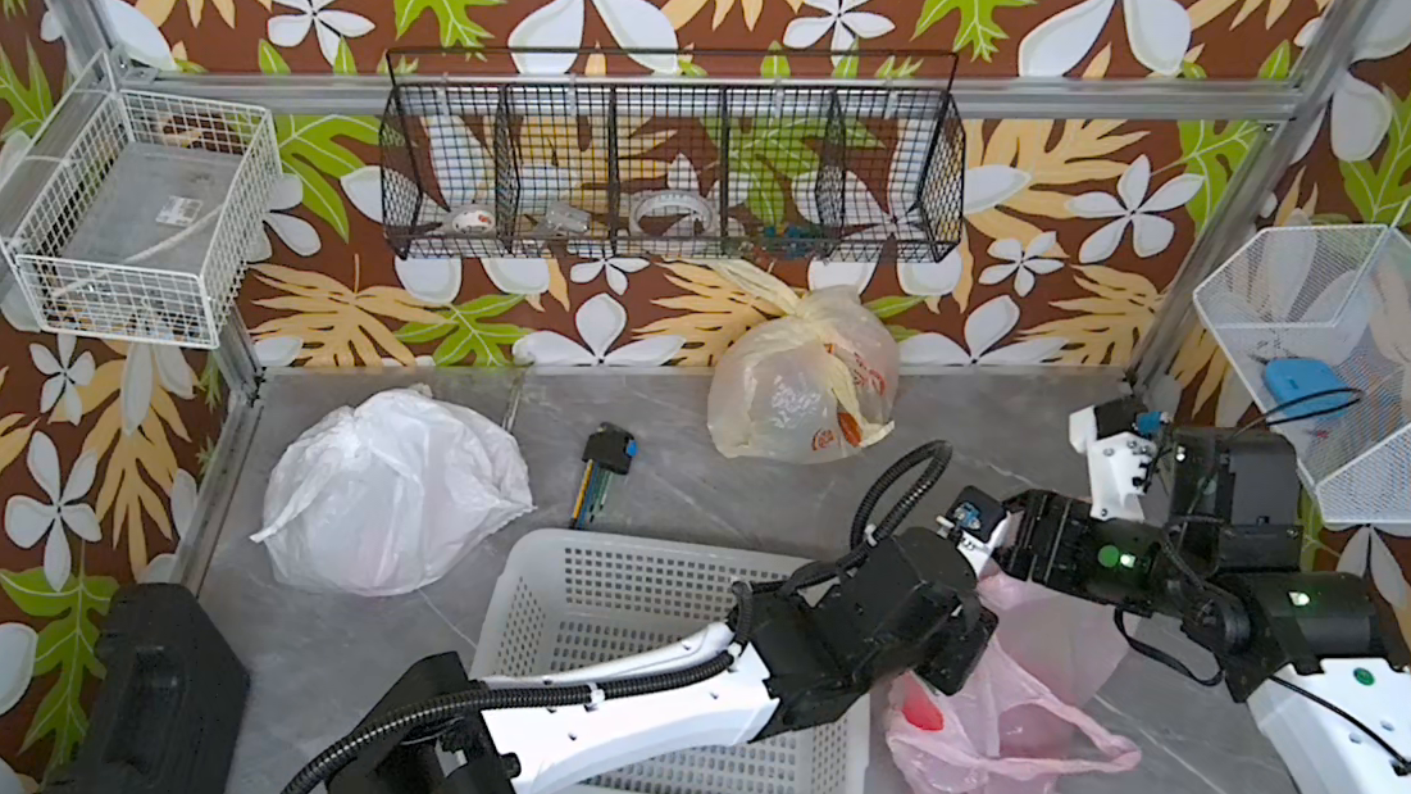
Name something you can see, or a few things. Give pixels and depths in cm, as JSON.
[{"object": "aluminium frame post", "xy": [1247, 213], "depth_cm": 104.8}, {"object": "white plastic bag", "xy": [438, 484], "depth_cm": 96.6}, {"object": "yellow orange-print plastic bag", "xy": [813, 384], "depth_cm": 106.8}, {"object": "small black connector with wires", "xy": [608, 454], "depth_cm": 112.4}]
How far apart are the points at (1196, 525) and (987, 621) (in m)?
0.16
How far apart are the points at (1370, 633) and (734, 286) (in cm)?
76.1
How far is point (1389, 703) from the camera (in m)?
0.48
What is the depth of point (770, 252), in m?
0.96
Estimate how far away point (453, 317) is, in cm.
120.3
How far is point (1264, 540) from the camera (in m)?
0.56
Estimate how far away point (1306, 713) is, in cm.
48.1
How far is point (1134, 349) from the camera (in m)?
1.25
